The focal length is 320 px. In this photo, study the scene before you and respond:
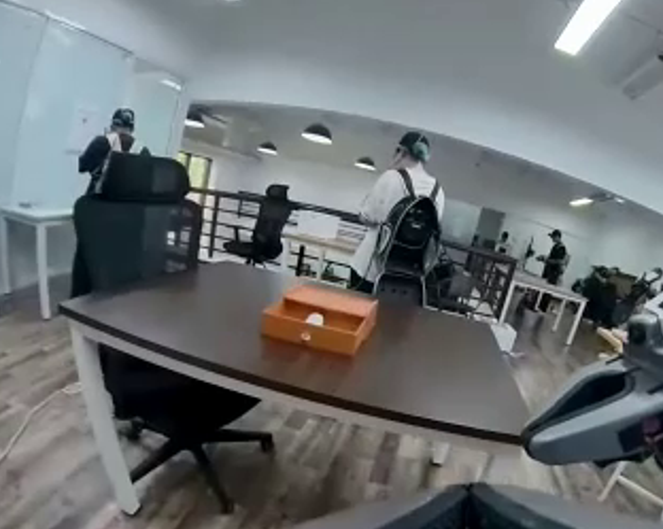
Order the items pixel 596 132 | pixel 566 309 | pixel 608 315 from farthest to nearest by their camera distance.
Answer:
pixel 566 309 → pixel 608 315 → pixel 596 132

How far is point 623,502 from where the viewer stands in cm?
87.6

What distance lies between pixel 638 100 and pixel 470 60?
6.724 ft

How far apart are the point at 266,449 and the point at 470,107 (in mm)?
3751

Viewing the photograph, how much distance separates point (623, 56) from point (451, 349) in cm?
366.8

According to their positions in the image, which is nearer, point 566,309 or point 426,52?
point 426,52

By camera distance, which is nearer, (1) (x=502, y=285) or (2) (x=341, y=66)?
(1) (x=502, y=285)

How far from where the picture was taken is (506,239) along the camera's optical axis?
4.489 meters

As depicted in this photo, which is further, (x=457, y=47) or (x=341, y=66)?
(x=341, y=66)

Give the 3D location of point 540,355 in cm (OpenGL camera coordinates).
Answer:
(235.5, -101.2, -302.3)

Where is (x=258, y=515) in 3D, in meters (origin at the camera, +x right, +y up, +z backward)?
(-0.347, -0.901, -1.037)

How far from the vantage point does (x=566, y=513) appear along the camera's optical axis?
0.053 meters

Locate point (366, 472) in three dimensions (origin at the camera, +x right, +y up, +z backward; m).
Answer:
(0.102, -0.933, -1.279)

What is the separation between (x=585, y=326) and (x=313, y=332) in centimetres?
517.5

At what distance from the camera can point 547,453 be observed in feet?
0.505

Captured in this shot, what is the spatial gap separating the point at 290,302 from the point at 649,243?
5.733m

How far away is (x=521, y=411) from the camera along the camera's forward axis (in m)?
0.566

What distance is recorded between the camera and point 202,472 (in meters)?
1.107

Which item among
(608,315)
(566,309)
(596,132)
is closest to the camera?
(596,132)

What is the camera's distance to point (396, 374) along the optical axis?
2.277 feet

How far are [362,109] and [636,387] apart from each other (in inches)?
162.02

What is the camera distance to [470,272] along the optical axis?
3.434 metres

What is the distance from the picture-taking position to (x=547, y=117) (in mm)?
3030
